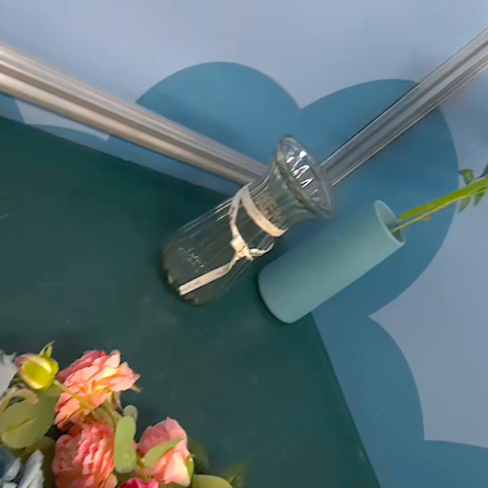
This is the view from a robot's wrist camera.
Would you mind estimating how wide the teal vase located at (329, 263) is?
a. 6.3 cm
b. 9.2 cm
b. 9.2 cm
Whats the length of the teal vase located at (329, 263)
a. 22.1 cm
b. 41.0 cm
a. 22.1 cm
